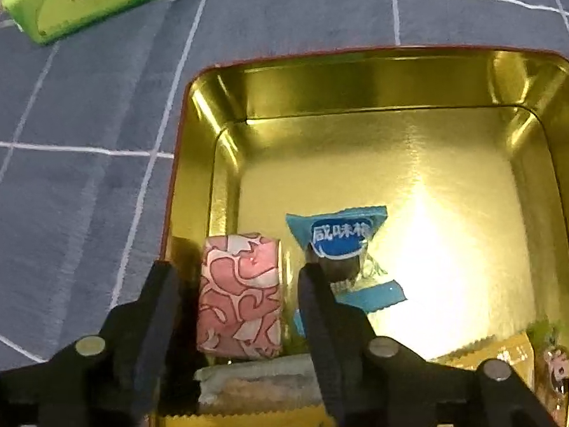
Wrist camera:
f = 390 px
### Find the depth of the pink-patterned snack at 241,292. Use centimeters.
Its depth is about 14.3 cm.

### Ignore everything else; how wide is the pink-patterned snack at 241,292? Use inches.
That'd be about 1.2 in.

